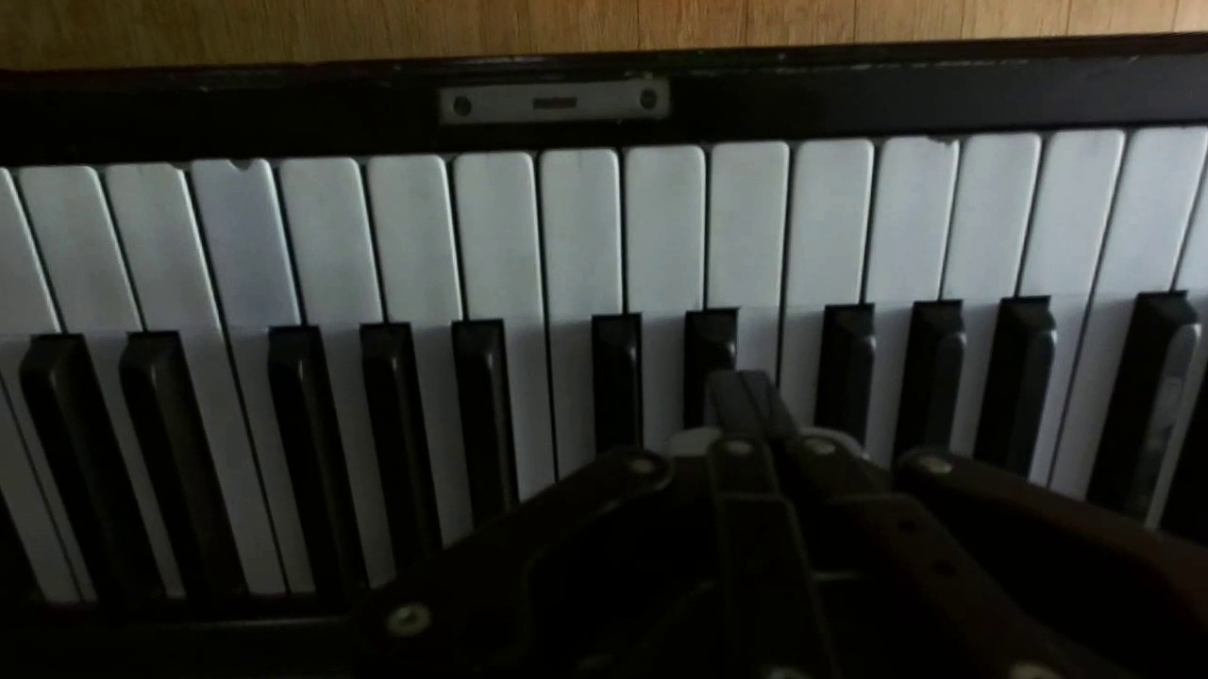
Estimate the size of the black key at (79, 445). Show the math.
Real span: about 9.5 cm
Edge pixels: (44, 336), (132, 610)
Span in pixels = sqrt((132 - 44)^2 + (610 - 336)^2) = 288 px
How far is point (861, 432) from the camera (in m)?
0.213
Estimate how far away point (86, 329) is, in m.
0.204
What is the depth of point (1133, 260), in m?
0.205
